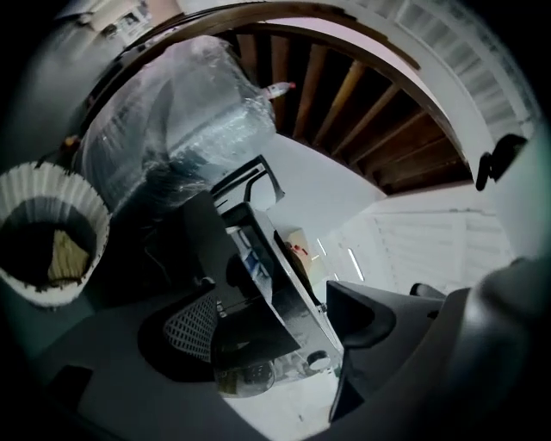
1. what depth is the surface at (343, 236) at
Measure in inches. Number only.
143.7
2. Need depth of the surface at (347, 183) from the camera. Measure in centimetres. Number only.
158.2
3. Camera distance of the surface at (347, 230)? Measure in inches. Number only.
131.0
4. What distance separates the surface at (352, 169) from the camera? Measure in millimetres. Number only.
1520
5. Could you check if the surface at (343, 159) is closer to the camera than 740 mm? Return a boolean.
False
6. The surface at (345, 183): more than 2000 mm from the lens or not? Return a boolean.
False
